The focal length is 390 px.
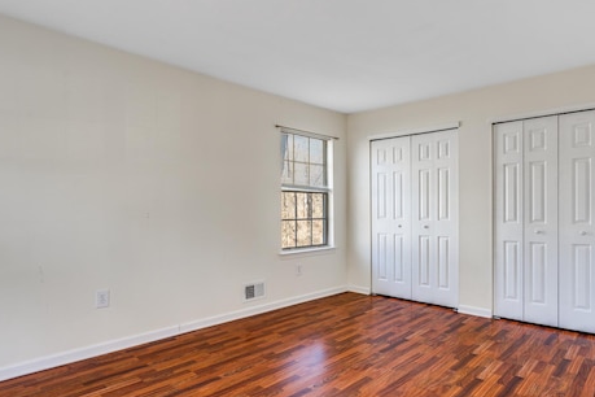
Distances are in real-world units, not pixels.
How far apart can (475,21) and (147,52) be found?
2.59 meters

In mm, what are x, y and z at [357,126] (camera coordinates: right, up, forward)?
(823, 969, 5255)

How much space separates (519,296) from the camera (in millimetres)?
3730

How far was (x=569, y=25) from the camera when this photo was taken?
2.60m

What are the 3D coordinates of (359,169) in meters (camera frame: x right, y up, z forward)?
(0.85, 0.39, 5.22)

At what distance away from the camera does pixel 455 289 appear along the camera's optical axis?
4.26 meters

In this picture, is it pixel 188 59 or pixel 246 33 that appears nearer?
pixel 246 33

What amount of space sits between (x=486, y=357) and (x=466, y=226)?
1610mm

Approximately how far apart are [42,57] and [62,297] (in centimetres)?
174

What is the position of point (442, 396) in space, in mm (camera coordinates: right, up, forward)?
(896, -1215, 2301)

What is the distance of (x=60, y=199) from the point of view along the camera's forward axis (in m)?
3.07

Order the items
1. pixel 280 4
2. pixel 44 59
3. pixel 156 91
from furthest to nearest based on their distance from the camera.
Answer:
pixel 156 91, pixel 44 59, pixel 280 4

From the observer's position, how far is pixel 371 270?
5.12m

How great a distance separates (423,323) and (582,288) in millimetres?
1485

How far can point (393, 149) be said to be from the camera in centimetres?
486

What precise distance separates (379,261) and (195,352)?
2657 mm

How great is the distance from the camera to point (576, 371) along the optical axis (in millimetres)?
2539

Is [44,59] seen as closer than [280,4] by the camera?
No

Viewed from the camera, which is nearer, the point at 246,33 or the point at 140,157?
the point at 246,33

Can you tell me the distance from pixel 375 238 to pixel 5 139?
3.83 m

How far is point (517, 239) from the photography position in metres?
3.75

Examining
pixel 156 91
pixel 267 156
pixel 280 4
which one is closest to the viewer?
pixel 280 4

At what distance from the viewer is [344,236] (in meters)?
5.33
